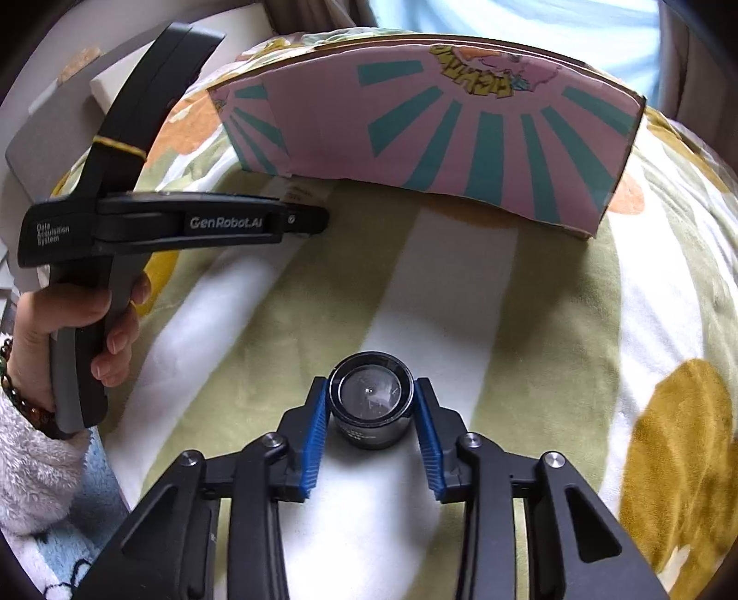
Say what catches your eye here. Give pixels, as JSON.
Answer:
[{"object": "clear lid", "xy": [370, 399]}]

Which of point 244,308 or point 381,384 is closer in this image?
point 381,384

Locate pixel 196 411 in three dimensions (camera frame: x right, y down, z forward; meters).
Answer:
(-0.098, 0.054, 0.132)

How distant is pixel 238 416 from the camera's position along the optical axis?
131 mm

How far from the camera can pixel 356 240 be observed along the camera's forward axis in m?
0.177

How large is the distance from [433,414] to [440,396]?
0.105 ft

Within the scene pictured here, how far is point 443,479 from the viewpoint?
0.067 meters

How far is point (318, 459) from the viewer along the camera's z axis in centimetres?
8.7

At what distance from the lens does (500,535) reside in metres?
0.042

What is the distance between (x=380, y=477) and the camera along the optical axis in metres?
0.106

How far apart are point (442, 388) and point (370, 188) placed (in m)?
0.148

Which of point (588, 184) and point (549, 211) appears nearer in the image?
point (588, 184)

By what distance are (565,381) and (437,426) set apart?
0.073 meters

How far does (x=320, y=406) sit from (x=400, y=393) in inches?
1.23

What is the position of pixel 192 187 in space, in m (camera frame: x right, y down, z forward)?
(-0.208, -0.149, 0.260)

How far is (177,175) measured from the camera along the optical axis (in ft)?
0.990

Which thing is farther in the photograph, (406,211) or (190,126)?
(190,126)

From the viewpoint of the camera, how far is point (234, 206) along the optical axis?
9.9cm
